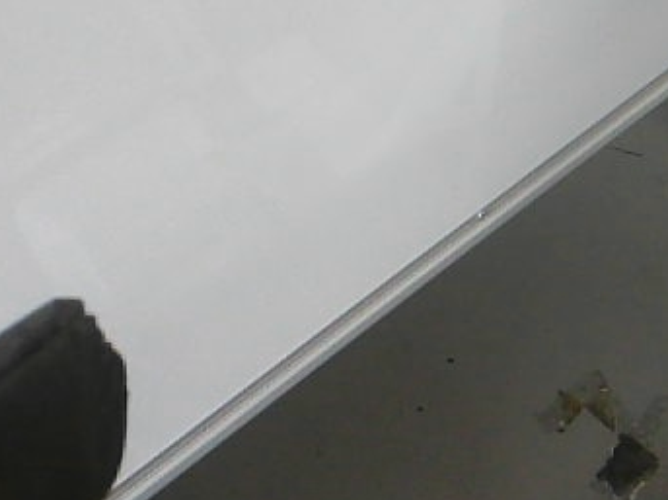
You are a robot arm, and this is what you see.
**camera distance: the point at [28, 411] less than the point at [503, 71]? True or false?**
True.

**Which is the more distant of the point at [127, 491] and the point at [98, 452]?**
The point at [127, 491].

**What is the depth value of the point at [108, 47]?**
34.8 centimetres.

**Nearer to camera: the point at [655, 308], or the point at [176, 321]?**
The point at [176, 321].

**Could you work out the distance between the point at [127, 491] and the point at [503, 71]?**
25.6 centimetres.

